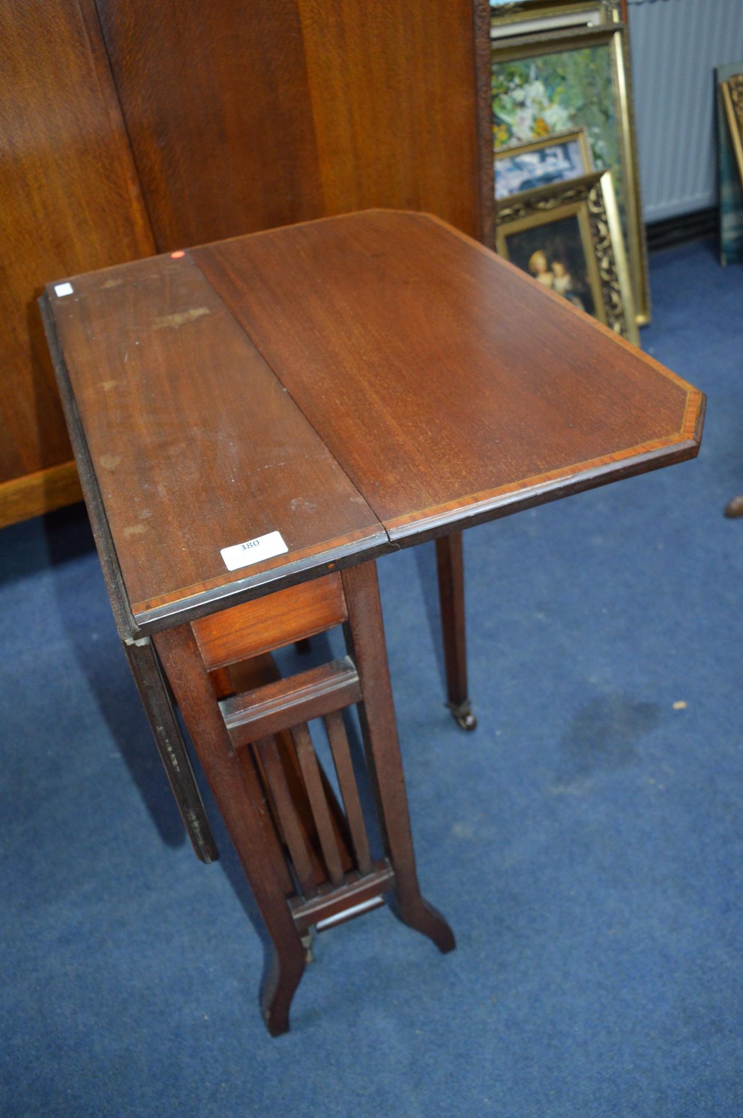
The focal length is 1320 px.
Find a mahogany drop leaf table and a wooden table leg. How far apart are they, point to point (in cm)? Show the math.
Mahogany drop leaf table: at (315, 489), depth ≈ 136.5 cm
Wooden table leg: at (238, 816), depth ≈ 147.3 cm
Difference across the image ≈ 37.0 cm
Depth difference = 147.3 - 136.5 = 10.8 cm
Straight-line distance = √(difference across the image² + depth difference²) = √(37.0² + 10.8²) = 38.5 cm
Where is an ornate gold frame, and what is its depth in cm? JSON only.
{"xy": [624, 110], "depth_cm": 270.6}
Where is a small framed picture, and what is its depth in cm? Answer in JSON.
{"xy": [573, 247], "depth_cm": 274.7}
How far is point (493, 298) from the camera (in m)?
1.585
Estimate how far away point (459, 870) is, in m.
1.846
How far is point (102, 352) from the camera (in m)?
1.575
